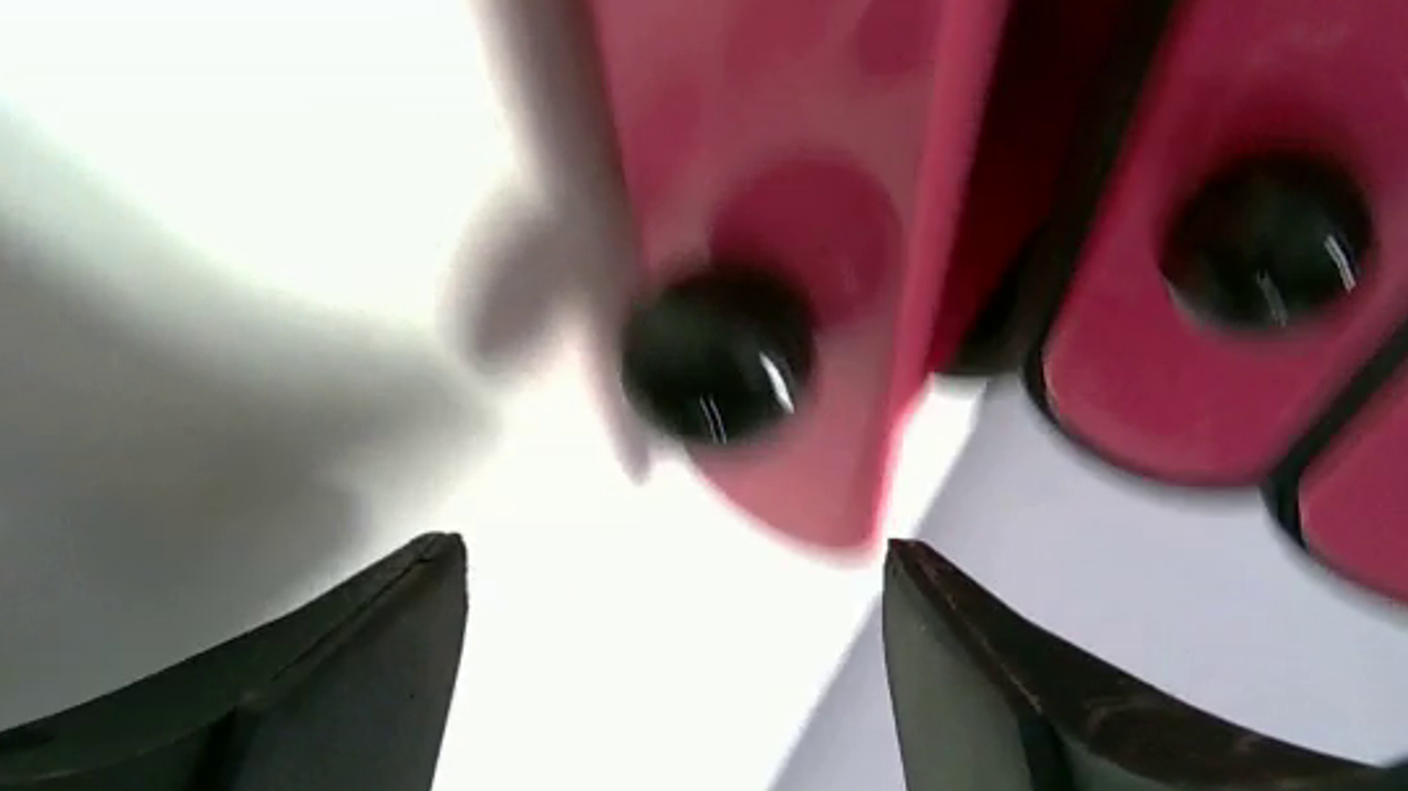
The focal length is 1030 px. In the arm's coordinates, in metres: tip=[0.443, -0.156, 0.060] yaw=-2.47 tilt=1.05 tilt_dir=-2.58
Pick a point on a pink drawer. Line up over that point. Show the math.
Pink drawer: pixel (1365, 24)
Going straight down, the gripper lands at: (440, 436)
Error right in the picture ≈ 0.095 m
Error up in the picture ≈ 0.051 m
Picture right, in the arm's axes = (cos(yaw), sin(yaw)) = (cos(-2.47), sin(-2.47)) = (-0.783, -0.622)
Picture up, in the arm's axes = (-sin(yaw), cos(yaw)) = (0.622, -0.783)
Move = error right × picture right + error up × picture up = 0.095 × (-0.783, -0.622) + 0.051 × (0.622, -0.783) = (-0.043, -0.099) m
New position = tip + move = (0.443, -0.156) + (-0.043, -0.099) = (0.400, -0.255) m
Length of the move = √((-0.043)² + (-0.099)²) = 0.108 m
Lined up before the move (within 0.02 m)? 0.108 ≥ 0.02, so no
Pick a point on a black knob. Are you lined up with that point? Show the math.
Black knob: pixel (717, 349)
Going straight down, the gripper lands at: (440, 436)
Error right in the picture ≈ 0.021 m
Error up in the picture ≈ 0.023 m
Picture right, in the arm's axes = (cos(yaw), sin(yaw)) = (cos(-2.47), sin(-2.47)) = (-0.783, -0.622)
Picture up, in the arm's axes = (-sin(yaw), cos(yaw)) = (0.622, -0.783)
Move = error right × picture right + error up × picture up = 0.021 × (-0.783, -0.622) + 0.023 × (0.622, -0.783) = (-0.002, -0.031) m
New position = tip + move = (0.443, -0.156) + (-0.002, -0.031) = (0.441, -0.187) m
Length of the move = √((-0.002)² + (-0.031)²) = 0.031 m
Lined up (within 0.02 m)? 0.031 ≥ 0.02, so no
